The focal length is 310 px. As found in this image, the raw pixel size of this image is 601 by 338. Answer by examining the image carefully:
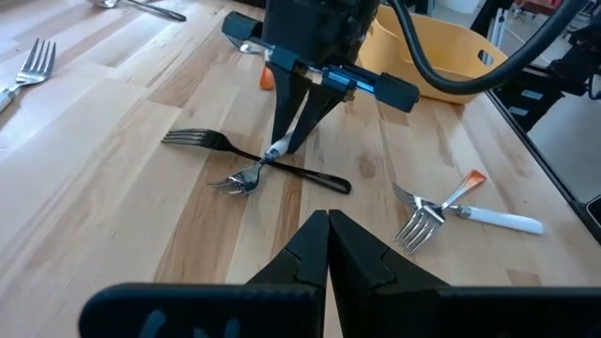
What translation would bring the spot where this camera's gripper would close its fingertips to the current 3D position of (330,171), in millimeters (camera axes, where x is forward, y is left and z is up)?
(187, -17, 19)

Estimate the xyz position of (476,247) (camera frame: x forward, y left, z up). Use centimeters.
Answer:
(26.8, -15.5, -6.7)

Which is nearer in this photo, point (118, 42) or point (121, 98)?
point (121, 98)

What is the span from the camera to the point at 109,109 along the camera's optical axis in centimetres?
28.5

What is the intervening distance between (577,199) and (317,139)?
12.60 inches

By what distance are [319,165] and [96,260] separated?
19.2cm

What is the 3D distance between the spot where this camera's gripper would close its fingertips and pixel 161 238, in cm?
14.5

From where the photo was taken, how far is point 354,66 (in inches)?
9.79

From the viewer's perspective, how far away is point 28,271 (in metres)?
0.172

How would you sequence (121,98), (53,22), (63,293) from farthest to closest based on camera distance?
(53,22)
(121,98)
(63,293)

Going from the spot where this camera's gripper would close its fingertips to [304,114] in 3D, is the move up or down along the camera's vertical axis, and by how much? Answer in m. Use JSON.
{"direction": "up", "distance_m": 0.072}

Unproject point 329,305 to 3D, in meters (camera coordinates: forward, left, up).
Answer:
(0.199, -0.017, -0.088)

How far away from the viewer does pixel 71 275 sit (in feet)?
0.576

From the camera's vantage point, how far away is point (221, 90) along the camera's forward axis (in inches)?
13.89

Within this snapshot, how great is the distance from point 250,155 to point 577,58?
0.744m

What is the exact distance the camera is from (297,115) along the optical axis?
1.148 ft

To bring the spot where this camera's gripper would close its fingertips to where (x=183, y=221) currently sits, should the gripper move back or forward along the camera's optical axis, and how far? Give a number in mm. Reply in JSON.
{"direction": "forward", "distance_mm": 109}

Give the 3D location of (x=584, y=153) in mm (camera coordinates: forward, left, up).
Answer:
(2453, -2299, 148)

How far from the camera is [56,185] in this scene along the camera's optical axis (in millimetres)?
215

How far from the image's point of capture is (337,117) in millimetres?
369

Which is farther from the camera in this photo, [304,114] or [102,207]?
[304,114]

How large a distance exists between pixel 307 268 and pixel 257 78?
0.362 meters

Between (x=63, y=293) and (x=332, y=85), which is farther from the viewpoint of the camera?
(x=332, y=85)

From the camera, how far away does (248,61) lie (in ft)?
1.379

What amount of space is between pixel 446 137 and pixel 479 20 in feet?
1.131

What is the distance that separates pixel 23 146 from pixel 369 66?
0.411 meters

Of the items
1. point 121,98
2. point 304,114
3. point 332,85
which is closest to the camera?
point 332,85
